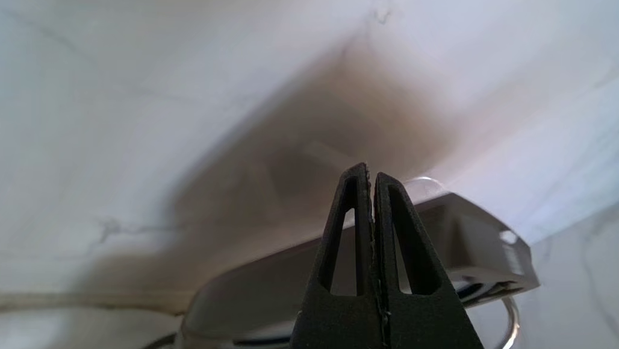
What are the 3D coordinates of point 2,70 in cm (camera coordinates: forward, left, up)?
(22.9, 17.2, 5.8)

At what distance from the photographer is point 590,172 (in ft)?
2.207

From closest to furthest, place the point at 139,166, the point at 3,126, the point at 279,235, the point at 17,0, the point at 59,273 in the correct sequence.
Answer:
the point at 17,0, the point at 3,126, the point at 139,166, the point at 59,273, the point at 279,235

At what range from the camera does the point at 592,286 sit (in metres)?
0.889

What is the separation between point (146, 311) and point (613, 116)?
66.8 cm

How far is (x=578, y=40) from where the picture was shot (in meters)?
0.346

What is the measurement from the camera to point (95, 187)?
323 mm

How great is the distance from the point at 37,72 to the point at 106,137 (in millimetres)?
63

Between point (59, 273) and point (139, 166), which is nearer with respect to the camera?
point (139, 166)

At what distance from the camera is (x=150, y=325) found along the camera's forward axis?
1.622 feet

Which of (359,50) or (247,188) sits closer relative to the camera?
(359,50)

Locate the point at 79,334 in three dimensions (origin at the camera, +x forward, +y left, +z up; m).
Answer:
(0.446, 0.262, -0.183)

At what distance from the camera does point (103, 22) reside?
0.228m

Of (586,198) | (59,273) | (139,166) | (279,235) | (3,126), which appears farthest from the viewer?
(586,198)

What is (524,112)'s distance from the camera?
426 millimetres

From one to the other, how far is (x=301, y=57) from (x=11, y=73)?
17.2 centimetres

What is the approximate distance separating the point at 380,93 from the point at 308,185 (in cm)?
13.5

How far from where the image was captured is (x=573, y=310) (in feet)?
2.947

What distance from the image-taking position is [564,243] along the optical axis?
37.60 inches

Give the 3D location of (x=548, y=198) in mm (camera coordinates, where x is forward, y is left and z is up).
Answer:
(723, -460, -46)

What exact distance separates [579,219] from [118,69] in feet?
3.524

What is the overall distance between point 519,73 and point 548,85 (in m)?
0.059
